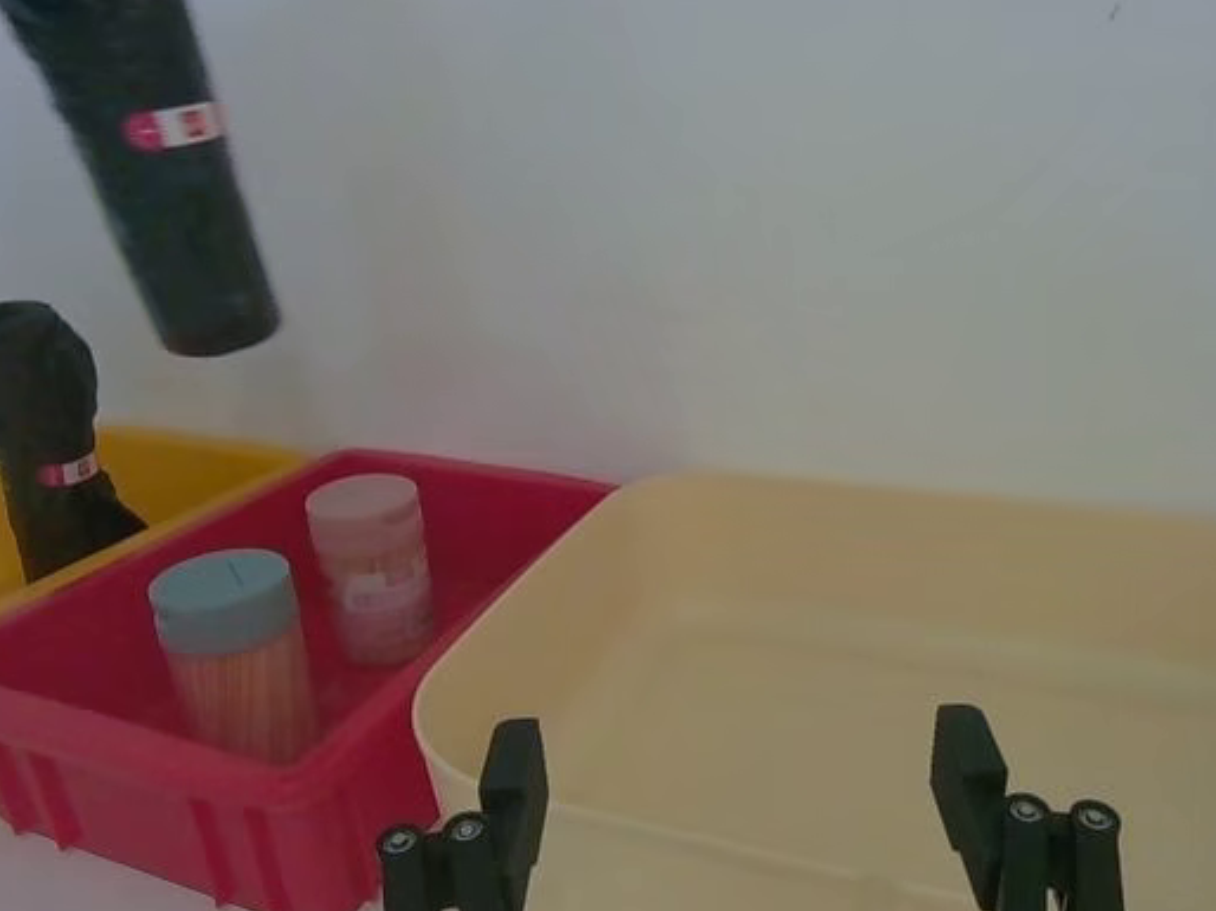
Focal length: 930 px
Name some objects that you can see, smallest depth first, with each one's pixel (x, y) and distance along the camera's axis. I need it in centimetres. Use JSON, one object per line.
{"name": "jar with blue lid", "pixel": [228, 623], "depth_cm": 33.5}
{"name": "jar with pink lid", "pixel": [367, 528], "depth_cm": 40.7}

